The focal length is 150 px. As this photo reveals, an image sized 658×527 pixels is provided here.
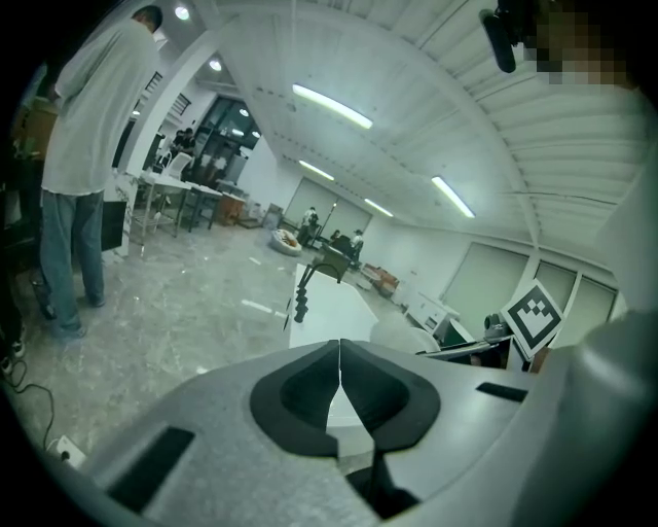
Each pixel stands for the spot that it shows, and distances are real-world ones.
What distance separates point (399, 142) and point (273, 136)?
11.813 feet

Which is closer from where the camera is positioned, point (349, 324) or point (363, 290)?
point (349, 324)

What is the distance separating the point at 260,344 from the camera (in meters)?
1.11

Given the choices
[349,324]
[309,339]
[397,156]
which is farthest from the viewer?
[397,156]

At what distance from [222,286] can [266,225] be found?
4.40 meters

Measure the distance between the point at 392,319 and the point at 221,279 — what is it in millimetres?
1921

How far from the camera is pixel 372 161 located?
10.042 ft

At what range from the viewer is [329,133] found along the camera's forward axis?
105.58 inches

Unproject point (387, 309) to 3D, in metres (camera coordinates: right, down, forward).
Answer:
(1.284, 1.088, 3.650)

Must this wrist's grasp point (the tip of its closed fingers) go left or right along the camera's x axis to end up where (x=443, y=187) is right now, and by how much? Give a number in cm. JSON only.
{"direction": "right", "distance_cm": 174.4}

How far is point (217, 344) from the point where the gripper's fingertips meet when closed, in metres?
1.25

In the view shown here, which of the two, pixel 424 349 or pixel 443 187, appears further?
pixel 443 187

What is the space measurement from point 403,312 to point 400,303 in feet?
1.37

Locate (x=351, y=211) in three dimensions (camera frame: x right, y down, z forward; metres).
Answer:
(0.570, -1.849, 5.227)

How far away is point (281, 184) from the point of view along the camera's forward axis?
195.54 inches

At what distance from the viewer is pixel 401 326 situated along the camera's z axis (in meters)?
0.22

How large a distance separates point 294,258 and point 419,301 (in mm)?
3203

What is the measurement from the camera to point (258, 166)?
4768 mm

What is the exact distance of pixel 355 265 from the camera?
17.836 ft

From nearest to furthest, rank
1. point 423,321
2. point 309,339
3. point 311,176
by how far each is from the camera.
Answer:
point 309,339
point 423,321
point 311,176

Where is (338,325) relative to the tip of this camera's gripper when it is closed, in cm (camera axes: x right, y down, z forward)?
(1.7, 31.6, 80.2)

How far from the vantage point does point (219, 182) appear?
4.37 m

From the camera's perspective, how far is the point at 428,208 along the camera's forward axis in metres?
3.75

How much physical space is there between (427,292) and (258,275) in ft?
13.11

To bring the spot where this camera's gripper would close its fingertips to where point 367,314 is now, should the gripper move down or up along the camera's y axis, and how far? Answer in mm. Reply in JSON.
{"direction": "down", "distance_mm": 369}

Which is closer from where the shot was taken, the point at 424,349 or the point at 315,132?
the point at 424,349

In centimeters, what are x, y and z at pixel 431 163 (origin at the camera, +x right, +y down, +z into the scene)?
(164.2, -173.4, 213.3)
